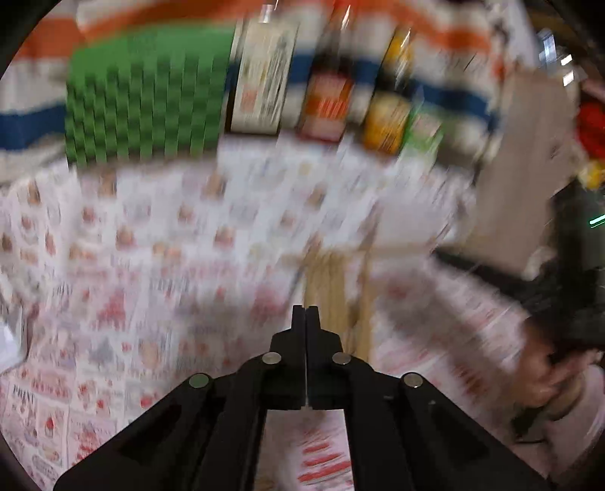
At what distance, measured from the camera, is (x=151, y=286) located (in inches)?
8.92

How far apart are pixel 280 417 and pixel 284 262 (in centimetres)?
21.2

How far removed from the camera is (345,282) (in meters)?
0.30

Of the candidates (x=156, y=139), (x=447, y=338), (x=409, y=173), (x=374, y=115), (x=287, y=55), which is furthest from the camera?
(x=409, y=173)

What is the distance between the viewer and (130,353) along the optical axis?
5.90 inches

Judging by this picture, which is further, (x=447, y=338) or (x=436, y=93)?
(x=436, y=93)

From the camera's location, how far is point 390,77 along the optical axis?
0.846 feet

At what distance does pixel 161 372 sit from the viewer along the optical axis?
14.7 centimetres

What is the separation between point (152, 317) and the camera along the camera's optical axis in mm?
192

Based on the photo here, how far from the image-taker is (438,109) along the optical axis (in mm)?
332

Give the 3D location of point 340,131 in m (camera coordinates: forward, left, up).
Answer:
(0.286, -0.054, 0.166)

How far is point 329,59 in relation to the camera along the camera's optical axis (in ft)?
0.75

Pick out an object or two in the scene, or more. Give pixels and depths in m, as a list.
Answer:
- chopsticks (333,291): 0.277 m

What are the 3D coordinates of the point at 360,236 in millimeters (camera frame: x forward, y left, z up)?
(369, -97, 25)

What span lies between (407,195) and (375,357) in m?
0.27

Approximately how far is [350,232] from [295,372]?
0.992ft

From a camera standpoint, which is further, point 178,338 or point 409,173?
point 409,173

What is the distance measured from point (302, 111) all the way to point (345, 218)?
170 mm
